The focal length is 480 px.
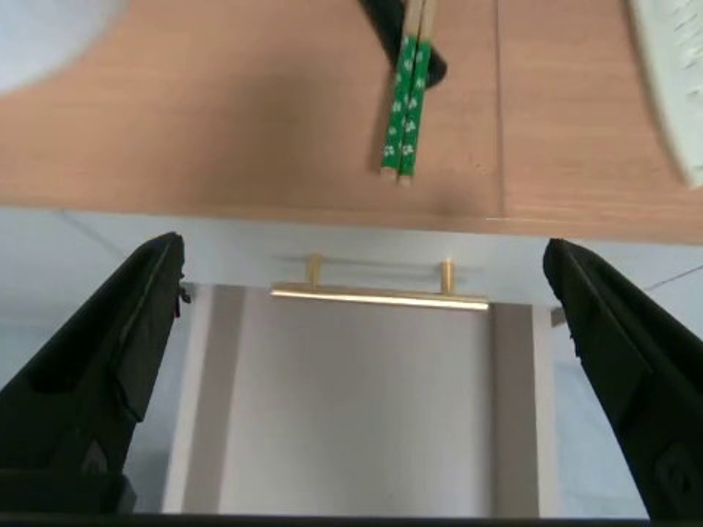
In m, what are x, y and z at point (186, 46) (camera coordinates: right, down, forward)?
(-0.094, -0.124, 0.268)

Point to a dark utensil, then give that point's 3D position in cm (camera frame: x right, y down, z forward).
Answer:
[396, 41], at (2.3, -11.8, 25.4)

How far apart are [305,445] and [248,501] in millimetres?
90

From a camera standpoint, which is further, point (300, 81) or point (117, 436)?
point (300, 81)

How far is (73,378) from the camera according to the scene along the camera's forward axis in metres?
0.080

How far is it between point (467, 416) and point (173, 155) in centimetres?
47.5

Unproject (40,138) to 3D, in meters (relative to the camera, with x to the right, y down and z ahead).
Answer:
(-0.165, -0.066, 0.246)

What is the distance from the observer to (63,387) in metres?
0.078

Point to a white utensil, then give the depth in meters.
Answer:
(694,90), 0.236 meters

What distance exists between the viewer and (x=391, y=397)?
59.0 cm

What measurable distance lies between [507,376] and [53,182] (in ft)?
1.579

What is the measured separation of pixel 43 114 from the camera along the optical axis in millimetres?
250

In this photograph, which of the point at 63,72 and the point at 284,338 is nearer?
the point at 63,72

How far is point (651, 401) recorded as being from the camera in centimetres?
8.7

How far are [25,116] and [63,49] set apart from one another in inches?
1.81

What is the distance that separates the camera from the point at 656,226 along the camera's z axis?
244 millimetres

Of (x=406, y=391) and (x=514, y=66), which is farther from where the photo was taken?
(x=406, y=391)

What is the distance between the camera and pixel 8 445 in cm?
6.4

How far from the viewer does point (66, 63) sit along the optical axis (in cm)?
24.1
